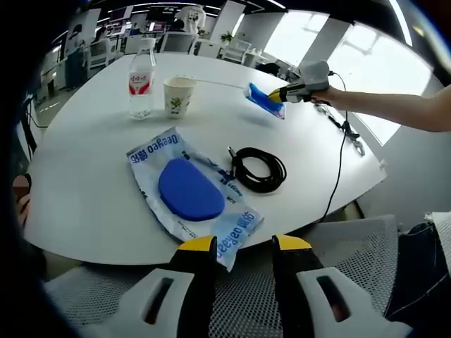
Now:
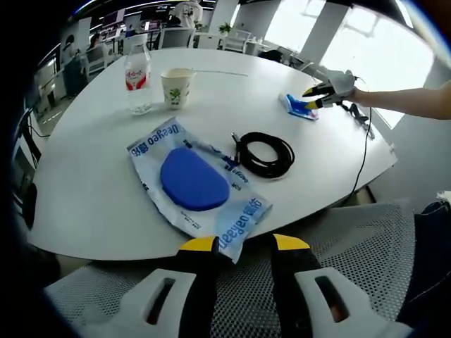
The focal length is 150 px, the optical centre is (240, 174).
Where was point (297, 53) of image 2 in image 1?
[295, 67]
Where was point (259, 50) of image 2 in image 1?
[257, 62]
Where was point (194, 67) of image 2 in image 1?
[193, 76]
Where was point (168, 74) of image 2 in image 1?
[171, 83]
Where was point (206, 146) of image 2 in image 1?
[204, 159]
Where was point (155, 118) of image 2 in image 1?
[155, 125]
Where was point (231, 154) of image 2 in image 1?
[227, 168]
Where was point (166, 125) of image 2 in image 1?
[166, 135]
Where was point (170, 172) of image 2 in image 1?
[168, 182]
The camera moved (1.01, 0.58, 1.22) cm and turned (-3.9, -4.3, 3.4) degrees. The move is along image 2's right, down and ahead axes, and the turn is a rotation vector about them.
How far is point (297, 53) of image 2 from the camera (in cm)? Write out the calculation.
Match in image 1: (295, 67)
Lens distortion: too large to triangulate
Depth by eye ~ 218.5 cm
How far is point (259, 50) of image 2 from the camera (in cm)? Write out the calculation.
Match in image 1: (257, 62)
Lens distortion: too large to triangulate
Depth by eye ~ 229.5 cm
